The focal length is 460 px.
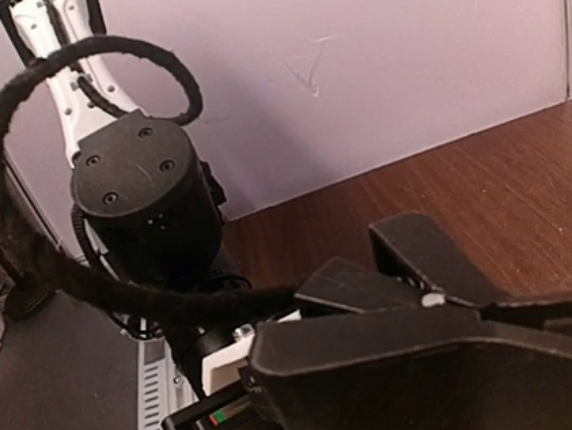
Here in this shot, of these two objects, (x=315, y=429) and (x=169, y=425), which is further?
(x=169, y=425)

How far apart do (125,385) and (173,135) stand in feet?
1.35

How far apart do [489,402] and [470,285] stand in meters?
0.02

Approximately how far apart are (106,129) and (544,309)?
0.20 m

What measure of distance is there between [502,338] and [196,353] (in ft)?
0.57

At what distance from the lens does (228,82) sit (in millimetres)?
667

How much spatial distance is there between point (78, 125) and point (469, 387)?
0.29 metres

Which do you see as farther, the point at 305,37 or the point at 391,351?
the point at 305,37

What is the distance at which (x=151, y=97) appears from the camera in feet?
2.14

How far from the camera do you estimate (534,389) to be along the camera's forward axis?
57 mm

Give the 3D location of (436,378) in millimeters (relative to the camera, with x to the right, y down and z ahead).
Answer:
(22, 25, 64)

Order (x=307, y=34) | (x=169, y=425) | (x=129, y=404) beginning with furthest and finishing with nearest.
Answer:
1. (x=307, y=34)
2. (x=129, y=404)
3. (x=169, y=425)

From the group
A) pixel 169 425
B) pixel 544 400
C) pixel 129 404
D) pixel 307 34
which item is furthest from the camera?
pixel 307 34

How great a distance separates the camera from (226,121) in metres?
0.70

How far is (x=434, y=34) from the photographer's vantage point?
0.69 meters

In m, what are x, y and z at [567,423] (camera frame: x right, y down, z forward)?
(0.042, 0.032, 0.056)

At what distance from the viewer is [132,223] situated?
0.17 meters

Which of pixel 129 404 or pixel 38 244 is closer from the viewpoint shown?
pixel 38 244

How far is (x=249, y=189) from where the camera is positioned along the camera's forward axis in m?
0.77

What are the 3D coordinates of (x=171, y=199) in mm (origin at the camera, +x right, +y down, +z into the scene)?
(-45, -6, 177)

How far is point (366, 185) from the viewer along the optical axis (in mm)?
689

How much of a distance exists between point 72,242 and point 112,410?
357 millimetres

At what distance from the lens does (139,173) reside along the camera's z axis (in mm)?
183
